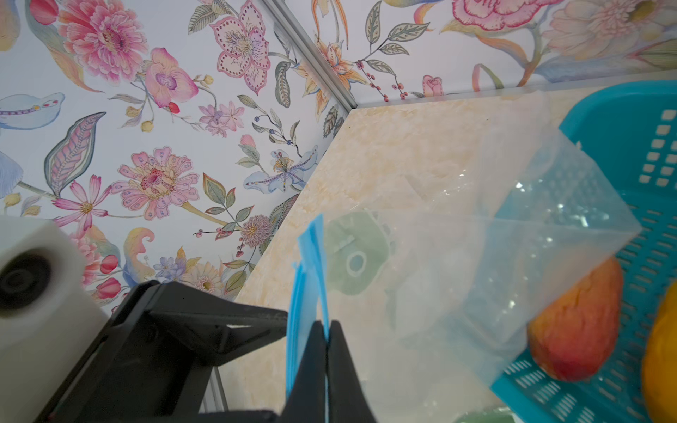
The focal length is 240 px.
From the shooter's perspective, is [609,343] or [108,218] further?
[108,218]

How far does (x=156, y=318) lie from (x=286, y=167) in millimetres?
573

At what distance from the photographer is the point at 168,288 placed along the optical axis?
5.11 inches

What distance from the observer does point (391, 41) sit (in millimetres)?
479

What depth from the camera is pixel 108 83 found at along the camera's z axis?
1.426 ft

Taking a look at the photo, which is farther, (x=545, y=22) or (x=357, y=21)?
(x=357, y=21)

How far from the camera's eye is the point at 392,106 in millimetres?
580

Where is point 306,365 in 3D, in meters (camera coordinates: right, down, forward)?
(-0.007, 0.045, 0.071)

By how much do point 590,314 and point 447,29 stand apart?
412 mm

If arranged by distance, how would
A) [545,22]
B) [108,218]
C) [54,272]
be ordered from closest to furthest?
[54,272] → [545,22] → [108,218]

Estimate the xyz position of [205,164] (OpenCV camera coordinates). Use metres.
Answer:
(-0.294, -0.083, 0.556)

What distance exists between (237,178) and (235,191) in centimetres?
3.4

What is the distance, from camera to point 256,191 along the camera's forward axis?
2.105 feet

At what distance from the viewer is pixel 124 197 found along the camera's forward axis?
0.486 m

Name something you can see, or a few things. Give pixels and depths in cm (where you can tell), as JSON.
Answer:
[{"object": "orange fruit", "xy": [659, 359]}, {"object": "mango", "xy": [575, 329], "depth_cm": 18.5}, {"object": "teal basket", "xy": [623, 121]}]

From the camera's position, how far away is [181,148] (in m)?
0.522

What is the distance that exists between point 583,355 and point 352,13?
0.570 metres

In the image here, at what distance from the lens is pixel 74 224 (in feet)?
1.484
